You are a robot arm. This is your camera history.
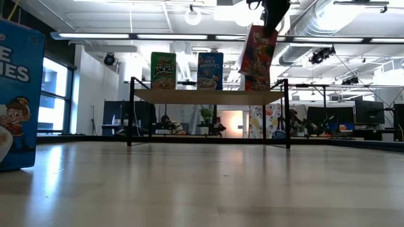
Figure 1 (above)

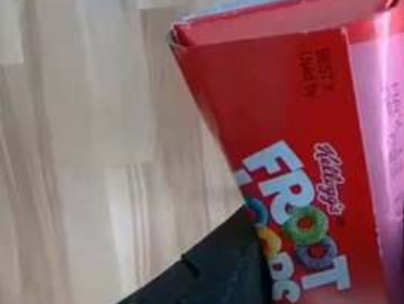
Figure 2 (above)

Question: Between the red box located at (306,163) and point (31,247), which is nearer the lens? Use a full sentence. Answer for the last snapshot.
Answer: Of the red box located at (306,163) and point (31,247), the one nearer the lens is the red box located at (306,163).

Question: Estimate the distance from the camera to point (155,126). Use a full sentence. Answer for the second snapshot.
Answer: From where the picture was taken, point (155,126) is about 39.3 centimetres away.

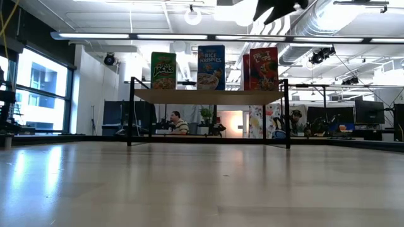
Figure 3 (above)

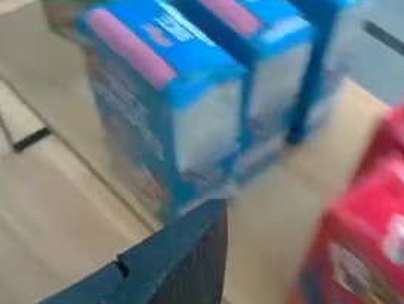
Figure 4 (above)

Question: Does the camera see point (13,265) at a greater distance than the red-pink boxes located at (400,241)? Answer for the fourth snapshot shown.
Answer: Yes

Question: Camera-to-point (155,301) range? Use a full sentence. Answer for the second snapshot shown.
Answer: From where the picture was taken, point (155,301) is about 6.5 centimetres away.

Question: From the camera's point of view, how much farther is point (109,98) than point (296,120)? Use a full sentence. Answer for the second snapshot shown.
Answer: The distance from the camera to point (109,98) minus the distance to point (296,120) comes out to 31.3 centimetres.

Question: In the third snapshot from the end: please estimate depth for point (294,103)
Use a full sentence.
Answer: Seen from the camera, point (294,103) lies at a depth of 7.7 centimetres.

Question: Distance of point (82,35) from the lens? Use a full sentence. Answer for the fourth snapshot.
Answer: The distance from the camera to point (82,35) is 23.1 centimetres.

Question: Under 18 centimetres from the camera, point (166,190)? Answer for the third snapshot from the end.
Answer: No

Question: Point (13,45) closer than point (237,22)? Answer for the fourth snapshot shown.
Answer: No

